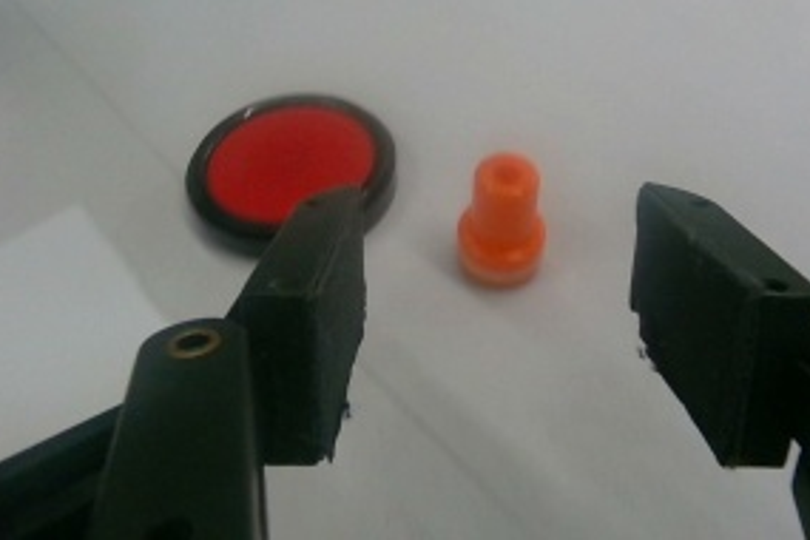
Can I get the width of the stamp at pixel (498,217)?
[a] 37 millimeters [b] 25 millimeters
[b] 25 millimeters
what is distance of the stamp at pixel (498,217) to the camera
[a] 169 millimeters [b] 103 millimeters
[a] 169 millimeters
